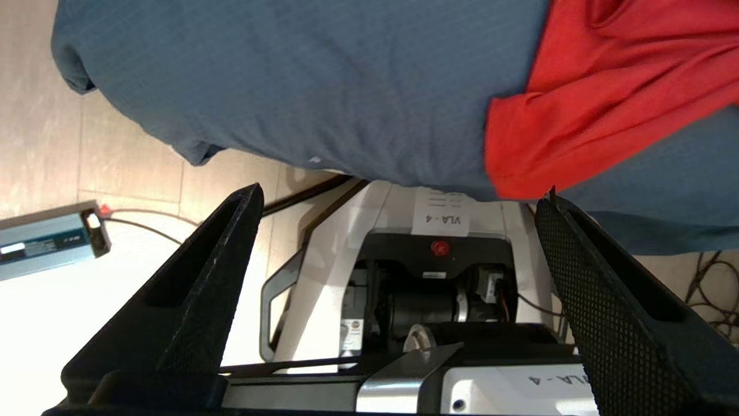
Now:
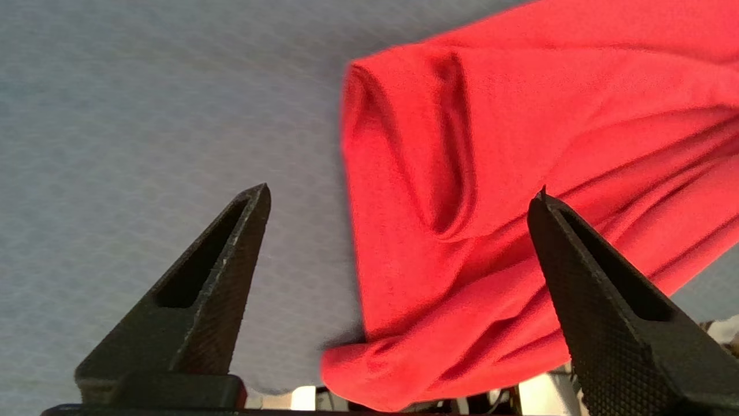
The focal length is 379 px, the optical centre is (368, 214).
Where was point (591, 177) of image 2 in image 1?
[684, 32]
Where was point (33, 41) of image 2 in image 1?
out of view
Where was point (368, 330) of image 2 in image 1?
[528, 86]
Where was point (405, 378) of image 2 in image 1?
[538, 128]
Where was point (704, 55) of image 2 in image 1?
out of view
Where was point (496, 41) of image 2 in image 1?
out of view
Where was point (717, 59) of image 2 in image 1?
out of view
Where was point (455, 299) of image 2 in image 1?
[589, 77]
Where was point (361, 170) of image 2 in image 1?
out of view
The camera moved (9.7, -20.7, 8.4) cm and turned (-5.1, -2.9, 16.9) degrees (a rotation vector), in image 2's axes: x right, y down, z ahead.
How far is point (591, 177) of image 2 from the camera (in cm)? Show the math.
Same point in image 1: (684, 32)
Lens distortion: small
Corrected for the turn = (684, 32) rotated by (5.1, 2.9, -16.9) degrees = (659, -118)
Disparity in y = -118 - 177 = -295 px
Pixels from centre = -118 - 214 = -332 px
Depth = (focal length * move down - pixels from centre * move ahead) / disparity = (379 * (-20.7) - (-332) * 8.4) / (-295) = (-7845.3 - (-2788.8)) / (-295) = -5056.5 / (-295) = 17.1 cm
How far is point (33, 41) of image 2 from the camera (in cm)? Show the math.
Same point in image 1: out of view, so can't triangulate
Estimated depth ≈ 14.5 cm
